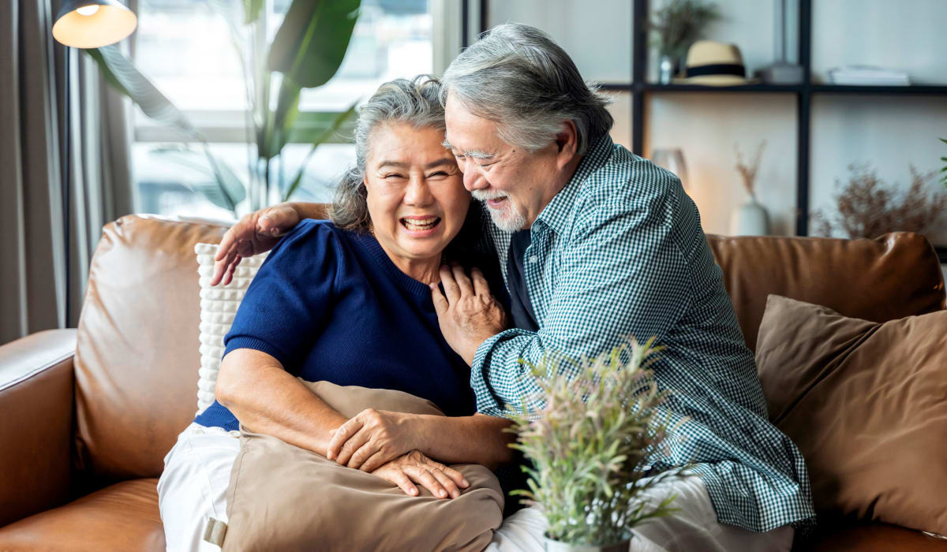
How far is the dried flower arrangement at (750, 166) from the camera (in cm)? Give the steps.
Edge pixels: (762, 140), (751, 200)
Real size: about 29.5 cm
Apparent size = sqrt((762 - 751)^2 + (200 - 140)^2) = 61 px
Focal length: about 800 px
Depth = focal length * real size / apparent size = 800 * 29.5 / 61 = 386.9 cm
